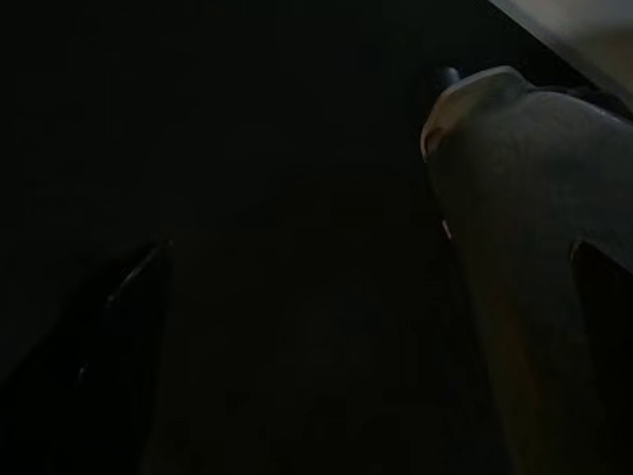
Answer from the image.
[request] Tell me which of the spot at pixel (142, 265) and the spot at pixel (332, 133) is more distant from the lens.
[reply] The spot at pixel (332, 133).
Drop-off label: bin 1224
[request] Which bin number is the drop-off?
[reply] The drop-off is bin 1224.
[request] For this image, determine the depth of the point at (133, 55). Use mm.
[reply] 560 mm.
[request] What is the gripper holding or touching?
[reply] Too dark to tell
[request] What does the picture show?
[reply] A very dark close-up shows a greyish, smooth-looking object on the right, a black pointed shape at the lower left, and a pale area in the top right corner.
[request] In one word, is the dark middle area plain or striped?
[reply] Plain
